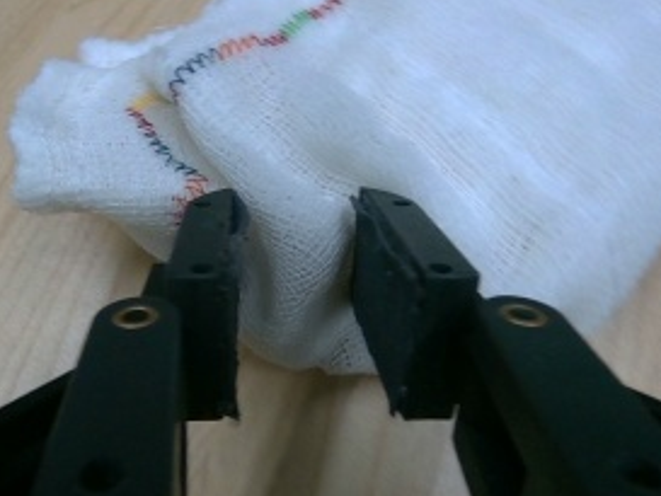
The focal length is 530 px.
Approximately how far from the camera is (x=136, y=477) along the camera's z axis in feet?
0.16

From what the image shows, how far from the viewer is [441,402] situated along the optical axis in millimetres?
80

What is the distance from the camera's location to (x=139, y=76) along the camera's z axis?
0.11 m

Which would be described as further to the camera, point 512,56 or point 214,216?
point 512,56

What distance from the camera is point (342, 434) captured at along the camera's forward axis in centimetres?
10.9

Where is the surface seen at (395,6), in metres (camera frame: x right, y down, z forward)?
(0.016, -0.060, 0.134)

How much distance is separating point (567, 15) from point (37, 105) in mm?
130

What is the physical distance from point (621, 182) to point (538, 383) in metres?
0.07

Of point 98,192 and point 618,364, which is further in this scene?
point 618,364

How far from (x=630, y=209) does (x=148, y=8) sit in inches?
5.44

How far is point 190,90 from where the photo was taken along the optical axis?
10.5 cm

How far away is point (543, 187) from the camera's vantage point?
4.32 inches

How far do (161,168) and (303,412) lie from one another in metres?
0.06

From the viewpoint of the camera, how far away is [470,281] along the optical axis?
7.5cm

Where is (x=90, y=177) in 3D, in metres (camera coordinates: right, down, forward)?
(-0.047, -0.014, 0.099)

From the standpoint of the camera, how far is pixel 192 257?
0.07 meters

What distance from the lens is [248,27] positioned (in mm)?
118

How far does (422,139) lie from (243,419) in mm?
69

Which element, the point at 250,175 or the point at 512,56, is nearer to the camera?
the point at 250,175

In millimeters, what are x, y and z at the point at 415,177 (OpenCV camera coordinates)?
(16, -14, 107)

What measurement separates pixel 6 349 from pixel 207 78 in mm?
75
